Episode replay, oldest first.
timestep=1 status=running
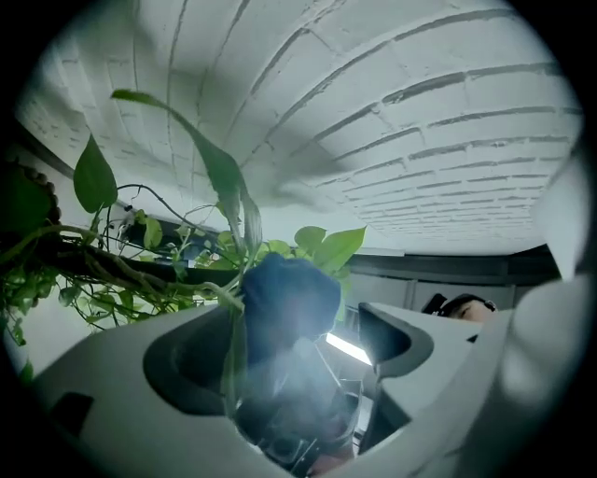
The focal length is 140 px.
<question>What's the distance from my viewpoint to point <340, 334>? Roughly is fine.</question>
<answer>approximately 2.3 meters</answer>
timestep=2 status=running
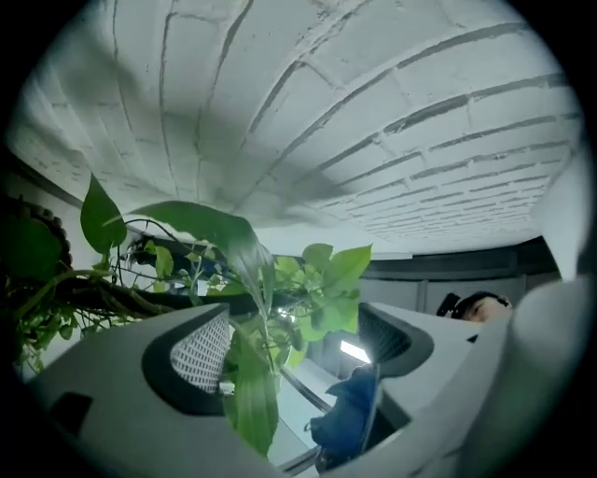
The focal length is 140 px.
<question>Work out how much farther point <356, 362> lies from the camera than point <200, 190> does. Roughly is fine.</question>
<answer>approximately 1.8 meters</answer>
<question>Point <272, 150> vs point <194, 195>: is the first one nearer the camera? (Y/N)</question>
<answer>Y</answer>
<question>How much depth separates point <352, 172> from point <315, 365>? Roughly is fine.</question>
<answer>approximately 2.5 meters</answer>
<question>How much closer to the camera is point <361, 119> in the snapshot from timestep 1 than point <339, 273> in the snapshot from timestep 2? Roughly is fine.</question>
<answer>0.3 meters</answer>
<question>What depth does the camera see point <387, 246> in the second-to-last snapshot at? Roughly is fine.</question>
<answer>approximately 1.4 meters</answer>
